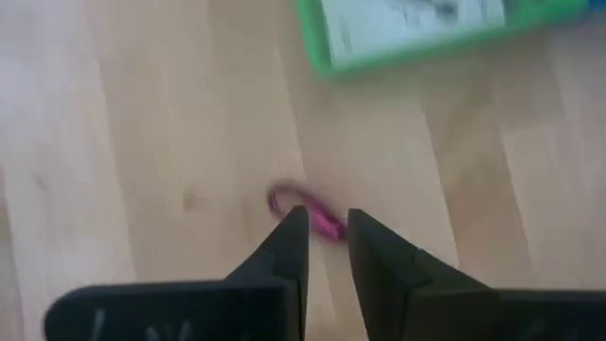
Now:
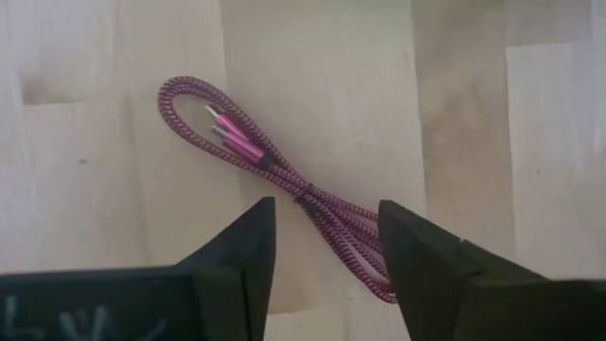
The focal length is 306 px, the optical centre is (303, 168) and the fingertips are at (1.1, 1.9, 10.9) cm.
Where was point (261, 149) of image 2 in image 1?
[335, 223]
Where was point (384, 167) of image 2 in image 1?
[423, 230]
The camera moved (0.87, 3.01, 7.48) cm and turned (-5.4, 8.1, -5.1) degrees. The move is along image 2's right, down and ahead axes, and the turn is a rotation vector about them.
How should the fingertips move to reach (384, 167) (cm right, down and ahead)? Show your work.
In image 1: (423, 230)
Lens distortion: small
Corrected for the turn = (423, 230) rotated by (5.4, -8.1, 5.1) degrees = (370, 206)
Parallax in y = 206 - 167 = 39 px
Pixels from centre = 206 - 168 = 38 px
Depth = (focal length · move down - pixels from centre · move ahead) / parallax = (306 · 3.01 - 38 · 7.48) / 39 = (921.06 - 284.24) / 39 = 636.82 / 39 = 16.3 cm
Right of the camera = (x - centre x) · depth / focal length = (384 - 303) · 16.3 / 306 = 4.3 cm
Down from the camera = (y - centre y) · depth / focal length = (167 - 168) · 16.3 / 306 = -0.1 cm
Offset = (right, down, depth) - fingertips = (4.3, -0.1, 16.3) - (1.1, 1.9, 10.9) = (3.2, -2.0, 5.4) cm
If I closed now, would that point be between the fingertips? no
